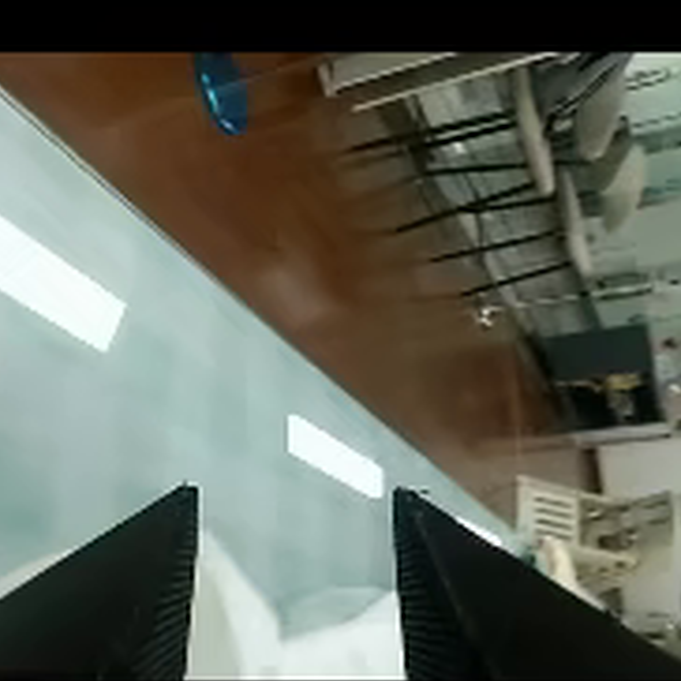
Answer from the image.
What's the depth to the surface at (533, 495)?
Roughly 485.5 cm
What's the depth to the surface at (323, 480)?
Roughly 60.0 cm
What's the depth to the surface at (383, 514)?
Roughly 69.4 cm
